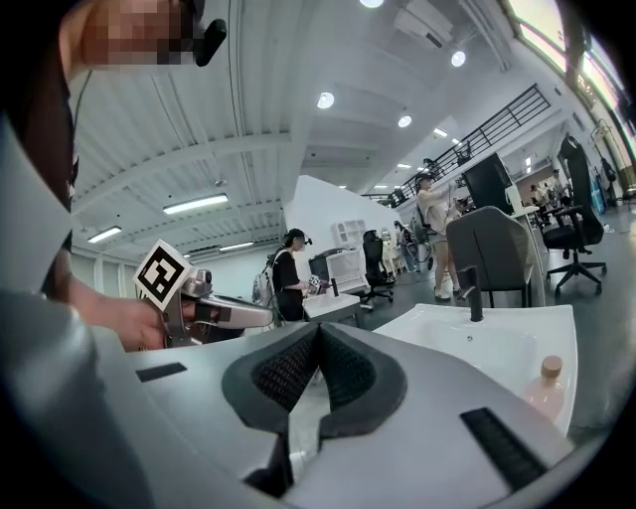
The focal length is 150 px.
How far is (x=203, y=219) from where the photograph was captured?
118.64 inches

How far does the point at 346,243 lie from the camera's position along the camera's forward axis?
4.01m

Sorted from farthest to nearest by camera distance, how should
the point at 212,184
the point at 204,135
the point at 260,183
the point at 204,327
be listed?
the point at 260,183
the point at 212,184
the point at 204,135
the point at 204,327

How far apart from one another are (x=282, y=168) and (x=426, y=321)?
2.62 meters

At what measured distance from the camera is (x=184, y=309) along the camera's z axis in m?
0.14

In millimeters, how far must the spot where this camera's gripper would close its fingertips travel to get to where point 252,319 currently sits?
108

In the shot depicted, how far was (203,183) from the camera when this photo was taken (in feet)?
6.81

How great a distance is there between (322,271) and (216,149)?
2.41 metres

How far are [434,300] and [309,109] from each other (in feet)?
8.79

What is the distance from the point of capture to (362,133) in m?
5.41

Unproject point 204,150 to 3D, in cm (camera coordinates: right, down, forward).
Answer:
(-139.5, -120.8, 137.0)

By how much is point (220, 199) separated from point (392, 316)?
3.07 meters

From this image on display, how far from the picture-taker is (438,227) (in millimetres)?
1445

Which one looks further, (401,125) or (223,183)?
(401,125)

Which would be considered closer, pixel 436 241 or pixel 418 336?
pixel 418 336

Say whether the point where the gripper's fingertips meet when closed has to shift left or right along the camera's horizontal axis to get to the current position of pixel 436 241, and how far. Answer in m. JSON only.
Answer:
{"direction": "right", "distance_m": 1.419}

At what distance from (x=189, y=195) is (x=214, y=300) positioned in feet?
10.60

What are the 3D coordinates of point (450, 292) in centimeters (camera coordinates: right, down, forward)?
(177.6, 58.3, 159.3)

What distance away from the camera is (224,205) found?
2.98 m

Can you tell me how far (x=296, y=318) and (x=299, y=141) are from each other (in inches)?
80.38

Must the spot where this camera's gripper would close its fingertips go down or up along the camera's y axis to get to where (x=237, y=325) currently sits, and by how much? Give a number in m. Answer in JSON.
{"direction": "down", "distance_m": 0.042}

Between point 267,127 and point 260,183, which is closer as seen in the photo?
point 267,127

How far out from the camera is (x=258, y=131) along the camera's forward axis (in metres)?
1.55

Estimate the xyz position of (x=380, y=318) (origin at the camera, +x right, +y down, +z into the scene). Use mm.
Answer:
(767, 862, 1696)

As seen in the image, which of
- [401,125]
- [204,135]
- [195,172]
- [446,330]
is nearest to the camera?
[446,330]

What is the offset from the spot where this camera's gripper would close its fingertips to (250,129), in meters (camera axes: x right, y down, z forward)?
(-0.836, -1.548, 1.380)

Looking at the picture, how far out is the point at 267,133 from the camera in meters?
1.62
